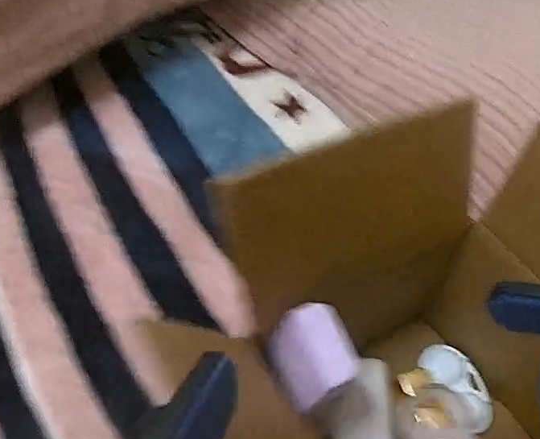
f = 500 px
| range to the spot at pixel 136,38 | 51.2cm |
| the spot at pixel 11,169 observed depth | 39.1cm |
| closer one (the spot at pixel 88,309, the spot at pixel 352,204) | The spot at pixel 352,204 |
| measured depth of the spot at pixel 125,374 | 29.3cm |
